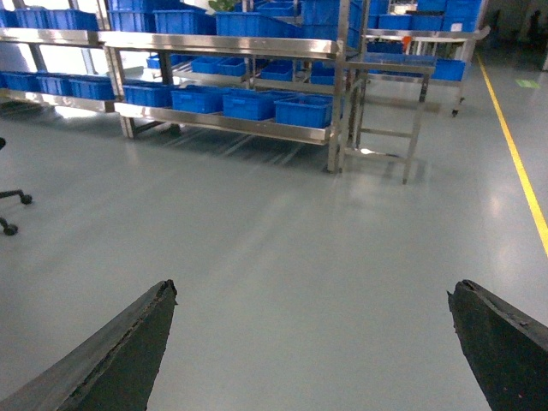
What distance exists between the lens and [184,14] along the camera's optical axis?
7.511ft

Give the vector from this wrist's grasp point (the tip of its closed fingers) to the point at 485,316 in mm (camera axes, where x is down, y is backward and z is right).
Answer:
(3, 16, 42)

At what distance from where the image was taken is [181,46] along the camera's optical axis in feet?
7.767

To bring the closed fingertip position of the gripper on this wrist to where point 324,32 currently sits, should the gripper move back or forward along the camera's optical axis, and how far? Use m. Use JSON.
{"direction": "forward", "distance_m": 2.333}

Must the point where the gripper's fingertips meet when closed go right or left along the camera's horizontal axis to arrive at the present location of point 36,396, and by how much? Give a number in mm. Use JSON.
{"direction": "left", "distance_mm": 51}

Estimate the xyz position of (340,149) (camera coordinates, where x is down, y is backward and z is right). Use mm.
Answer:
(-460, -2463, 435)

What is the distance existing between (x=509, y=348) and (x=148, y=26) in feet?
9.690

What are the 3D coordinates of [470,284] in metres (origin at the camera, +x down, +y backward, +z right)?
(0.020, -0.097, 0.054)

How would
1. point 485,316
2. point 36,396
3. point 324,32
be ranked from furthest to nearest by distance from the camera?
point 324,32, point 485,316, point 36,396

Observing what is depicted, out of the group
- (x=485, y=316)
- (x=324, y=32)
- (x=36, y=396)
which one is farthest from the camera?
(x=324, y=32)

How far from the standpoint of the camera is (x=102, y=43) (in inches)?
104.72

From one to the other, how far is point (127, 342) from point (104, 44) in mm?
3194

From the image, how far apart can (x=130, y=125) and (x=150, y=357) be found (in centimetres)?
338.2

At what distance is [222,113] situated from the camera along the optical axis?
2662mm

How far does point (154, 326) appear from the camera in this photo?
8.5cm

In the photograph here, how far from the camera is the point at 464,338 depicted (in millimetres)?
93

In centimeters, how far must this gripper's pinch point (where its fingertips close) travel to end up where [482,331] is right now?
4.5

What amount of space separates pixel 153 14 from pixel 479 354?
2.900 m

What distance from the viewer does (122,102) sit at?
293.1cm

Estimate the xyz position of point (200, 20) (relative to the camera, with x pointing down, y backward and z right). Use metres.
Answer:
(-1.324, -2.335, -0.538)

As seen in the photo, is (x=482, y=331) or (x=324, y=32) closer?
(x=482, y=331)

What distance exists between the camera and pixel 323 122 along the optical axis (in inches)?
92.56

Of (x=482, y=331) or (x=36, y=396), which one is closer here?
(x=36, y=396)

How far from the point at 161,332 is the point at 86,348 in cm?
2.1

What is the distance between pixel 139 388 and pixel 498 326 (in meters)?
0.086

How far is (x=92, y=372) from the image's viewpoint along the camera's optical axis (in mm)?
65
